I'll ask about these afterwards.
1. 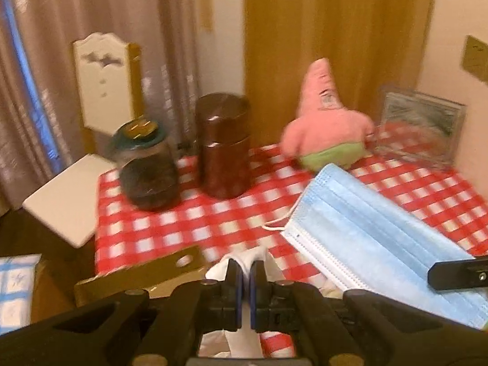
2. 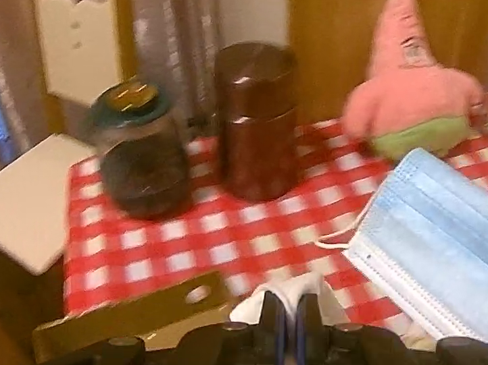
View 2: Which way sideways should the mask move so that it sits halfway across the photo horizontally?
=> left
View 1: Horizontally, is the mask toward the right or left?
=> right
